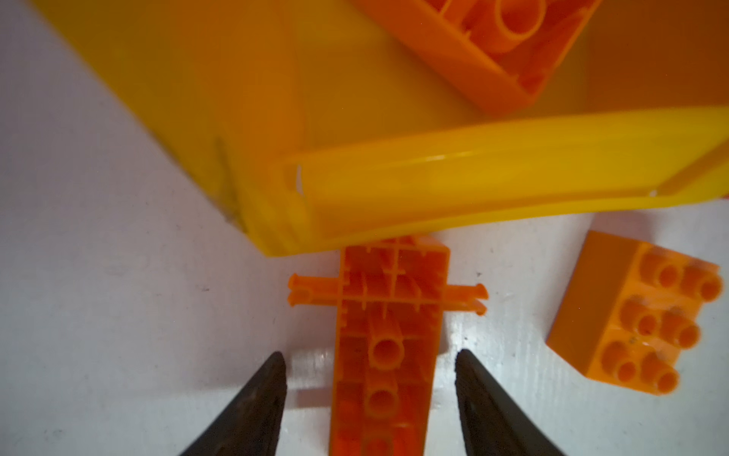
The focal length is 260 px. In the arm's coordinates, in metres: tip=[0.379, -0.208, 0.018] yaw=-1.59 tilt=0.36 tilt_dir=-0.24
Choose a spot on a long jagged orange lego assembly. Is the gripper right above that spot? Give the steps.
Long jagged orange lego assembly: pixel (384, 334)
Spot straight below the gripper: (365, 371)
Error right in the picture ≈ 0.004 m
Error up in the picture ≈ 0.025 m
Picture right, in the arm's axes = (cos(yaw), sin(yaw)) = (cos(-1.59), sin(-1.59)) = (-0.019, -1.000)
Picture up, in the arm's axes = (-sin(yaw), cos(yaw)) = (1.000, -0.019)
Move = error right · picture right + error up · picture up = 0.004 · (-0.019, -1.000) + 0.025 · (1.000, -0.019) = (0.025, -0.004) m
Target = tip + move = (0.379, -0.208) + (0.025, -0.004) = (0.404, -0.212) m
Length of the move = √(0.025² + (-0.004)²) = 0.025 m
Lined up (within 0.02 m)? 0.025 ≥ 0.02, so no
